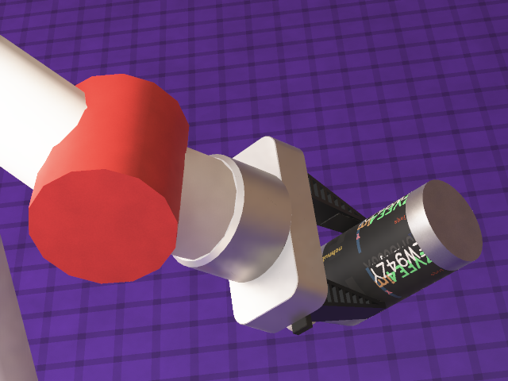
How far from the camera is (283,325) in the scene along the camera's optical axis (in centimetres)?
87.5

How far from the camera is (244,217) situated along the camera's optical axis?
831mm

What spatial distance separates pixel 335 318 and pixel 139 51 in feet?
3.37

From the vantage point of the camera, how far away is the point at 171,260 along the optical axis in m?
1.54

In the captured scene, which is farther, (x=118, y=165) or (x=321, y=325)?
(x=321, y=325)

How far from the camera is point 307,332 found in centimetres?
142.3

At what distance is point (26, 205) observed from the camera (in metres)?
1.65

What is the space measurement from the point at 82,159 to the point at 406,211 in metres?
0.24

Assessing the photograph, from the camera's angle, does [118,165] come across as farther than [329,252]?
No

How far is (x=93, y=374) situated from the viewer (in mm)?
1412

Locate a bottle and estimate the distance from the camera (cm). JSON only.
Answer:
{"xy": [405, 246], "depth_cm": 90.1}

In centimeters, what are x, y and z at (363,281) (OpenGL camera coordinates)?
(7.4, -6.1, -92.5)

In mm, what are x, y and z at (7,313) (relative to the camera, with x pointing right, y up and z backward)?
(-175, -87, -978)

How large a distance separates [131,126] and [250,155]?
143 mm

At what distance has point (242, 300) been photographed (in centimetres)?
87.5

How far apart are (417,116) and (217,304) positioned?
15.37 inches

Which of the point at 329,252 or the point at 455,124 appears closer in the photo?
the point at 329,252

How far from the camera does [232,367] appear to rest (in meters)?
1.40
